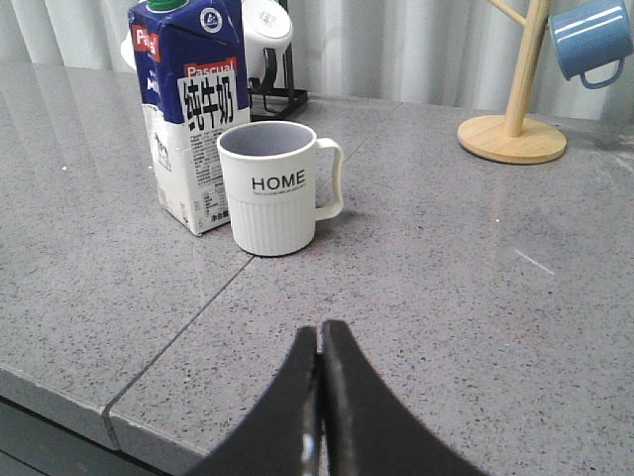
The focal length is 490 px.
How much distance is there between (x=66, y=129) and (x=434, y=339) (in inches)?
23.93

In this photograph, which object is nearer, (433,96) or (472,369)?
(472,369)

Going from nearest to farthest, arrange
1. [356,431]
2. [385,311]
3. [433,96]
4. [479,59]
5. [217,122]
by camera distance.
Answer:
[356,431] → [385,311] → [217,122] → [479,59] → [433,96]

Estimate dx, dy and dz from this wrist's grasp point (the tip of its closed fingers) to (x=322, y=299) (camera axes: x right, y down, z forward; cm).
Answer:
(0.4, 2.5, 26.0)

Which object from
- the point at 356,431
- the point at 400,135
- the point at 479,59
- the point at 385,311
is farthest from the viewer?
the point at 479,59

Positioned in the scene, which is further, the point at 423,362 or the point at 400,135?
the point at 400,135

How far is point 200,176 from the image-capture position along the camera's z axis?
1.402ft

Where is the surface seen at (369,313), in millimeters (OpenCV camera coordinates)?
(41, 65, 361)

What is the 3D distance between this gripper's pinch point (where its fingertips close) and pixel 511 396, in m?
0.227

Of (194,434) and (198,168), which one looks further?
(198,168)

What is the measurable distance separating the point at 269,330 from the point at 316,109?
475mm

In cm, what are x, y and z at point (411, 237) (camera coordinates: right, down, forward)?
(8.9, 1.0, 44.6)

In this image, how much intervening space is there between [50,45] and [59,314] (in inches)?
35.80

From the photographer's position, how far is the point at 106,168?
23.23 inches

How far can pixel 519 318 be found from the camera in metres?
0.354

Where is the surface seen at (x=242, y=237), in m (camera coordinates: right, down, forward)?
(-0.063, 0.010, 0.425)

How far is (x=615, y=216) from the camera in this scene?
46.6cm

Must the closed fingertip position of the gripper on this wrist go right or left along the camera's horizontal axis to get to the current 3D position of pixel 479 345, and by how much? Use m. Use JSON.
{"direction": "right", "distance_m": 0.110}

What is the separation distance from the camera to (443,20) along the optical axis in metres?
0.717

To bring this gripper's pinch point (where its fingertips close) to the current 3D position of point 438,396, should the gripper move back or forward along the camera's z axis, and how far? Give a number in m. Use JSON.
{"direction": "forward", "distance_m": 0.183}

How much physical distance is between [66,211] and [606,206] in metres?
0.541

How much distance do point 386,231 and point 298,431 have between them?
0.392 meters

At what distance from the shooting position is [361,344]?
33.6 cm

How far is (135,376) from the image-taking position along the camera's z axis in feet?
1.046

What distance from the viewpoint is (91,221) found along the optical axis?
48.6 centimetres

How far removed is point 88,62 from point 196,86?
0.788 meters

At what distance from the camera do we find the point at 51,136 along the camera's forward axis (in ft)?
2.224
